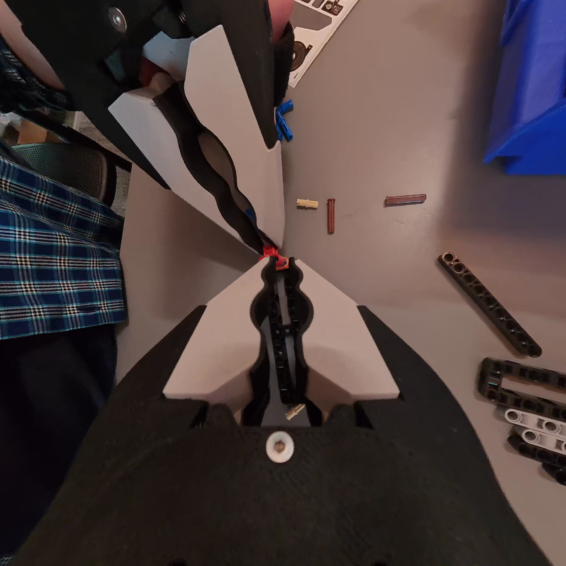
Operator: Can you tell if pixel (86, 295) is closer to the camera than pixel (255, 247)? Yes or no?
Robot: No.
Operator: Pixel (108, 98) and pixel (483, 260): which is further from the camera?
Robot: Pixel (483, 260).
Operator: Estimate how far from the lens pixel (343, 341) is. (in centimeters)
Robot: Approx. 7.9 cm.
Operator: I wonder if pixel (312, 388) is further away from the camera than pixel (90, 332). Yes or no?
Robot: No.
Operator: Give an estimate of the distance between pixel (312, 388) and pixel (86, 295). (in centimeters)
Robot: Approx. 22.1 cm.
